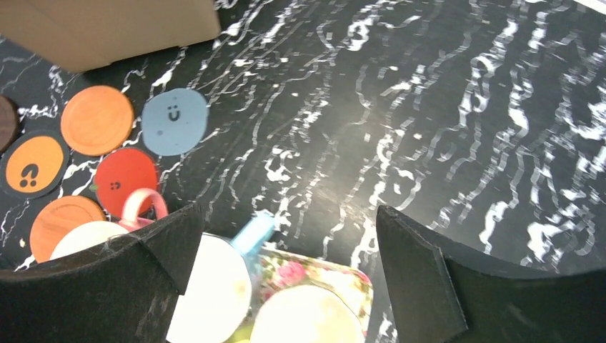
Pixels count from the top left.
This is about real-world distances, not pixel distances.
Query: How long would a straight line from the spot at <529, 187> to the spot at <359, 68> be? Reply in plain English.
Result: Measured in 3D, the distance from the spot at <529, 187> to the spot at <359, 68> is 241mm.
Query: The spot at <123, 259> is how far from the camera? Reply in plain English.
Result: The distance from the camera to the spot at <123, 259> is 83mm.
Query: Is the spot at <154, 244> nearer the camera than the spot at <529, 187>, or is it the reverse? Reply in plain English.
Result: Looking at the spot at <154, 244> and the spot at <529, 187>, what sits nearer the lens is the spot at <154, 244>.
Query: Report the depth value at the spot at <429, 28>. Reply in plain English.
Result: The spot at <429, 28> lies at roughly 388mm from the camera.
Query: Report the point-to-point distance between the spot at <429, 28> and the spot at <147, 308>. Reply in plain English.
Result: As the crow flies, the spot at <429, 28> to the spot at <147, 308> is 424mm.
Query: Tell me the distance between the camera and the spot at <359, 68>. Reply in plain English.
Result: The spot at <359, 68> has a depth from the camera of 384mm.
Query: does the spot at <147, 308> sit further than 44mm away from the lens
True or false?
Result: true
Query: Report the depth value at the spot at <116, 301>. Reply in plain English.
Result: In camera coordinates, the spot at <116, 301> has a depth of 79mm.
